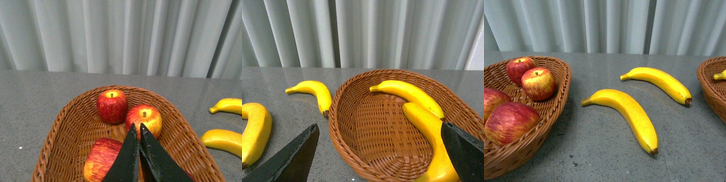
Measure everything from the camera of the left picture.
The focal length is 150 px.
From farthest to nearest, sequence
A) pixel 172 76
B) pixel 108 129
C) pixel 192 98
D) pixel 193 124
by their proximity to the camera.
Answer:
pixel 172 76
pixel 192 98
pixel 193 124
pixel 108 129

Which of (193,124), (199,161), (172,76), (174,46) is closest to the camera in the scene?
(199,161)

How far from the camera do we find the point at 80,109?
1.105 feet

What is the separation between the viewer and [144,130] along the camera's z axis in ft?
0.286

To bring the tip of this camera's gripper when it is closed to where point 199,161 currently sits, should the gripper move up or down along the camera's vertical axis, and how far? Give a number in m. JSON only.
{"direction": "down", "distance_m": 0.076}

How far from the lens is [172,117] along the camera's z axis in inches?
11.82

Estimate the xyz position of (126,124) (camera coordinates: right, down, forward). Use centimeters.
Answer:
(1.1, 5.9, 28.4)

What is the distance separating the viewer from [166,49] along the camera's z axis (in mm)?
589

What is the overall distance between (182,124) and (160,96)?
0.305ft

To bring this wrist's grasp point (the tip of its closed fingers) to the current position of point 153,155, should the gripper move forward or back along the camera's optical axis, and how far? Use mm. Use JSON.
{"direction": "back", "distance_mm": 33}

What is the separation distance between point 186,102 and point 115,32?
0.361m

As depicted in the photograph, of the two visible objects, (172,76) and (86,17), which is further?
(172,76)

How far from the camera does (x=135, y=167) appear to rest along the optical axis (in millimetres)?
63

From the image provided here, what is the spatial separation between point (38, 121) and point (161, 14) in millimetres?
491

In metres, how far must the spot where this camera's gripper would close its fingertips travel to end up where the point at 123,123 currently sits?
0.246

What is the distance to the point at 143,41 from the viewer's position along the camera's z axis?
584mm

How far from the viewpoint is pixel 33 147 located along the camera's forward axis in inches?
11.87

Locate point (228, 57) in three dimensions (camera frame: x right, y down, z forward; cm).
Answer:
(40.6, -13.7, 56.6)

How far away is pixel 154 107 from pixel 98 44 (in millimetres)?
348

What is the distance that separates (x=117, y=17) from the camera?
54.4cm

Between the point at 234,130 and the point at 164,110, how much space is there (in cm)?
18.6

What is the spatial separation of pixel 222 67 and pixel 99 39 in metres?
0.491

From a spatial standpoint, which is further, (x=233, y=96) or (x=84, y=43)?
(x=84, y=43)

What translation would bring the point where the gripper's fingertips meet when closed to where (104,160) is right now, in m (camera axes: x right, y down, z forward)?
(-0.029, 0.063, 0.089)

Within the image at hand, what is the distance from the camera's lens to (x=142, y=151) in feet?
0.269

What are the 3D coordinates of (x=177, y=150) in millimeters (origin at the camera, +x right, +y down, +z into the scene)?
(100, 100, 262)
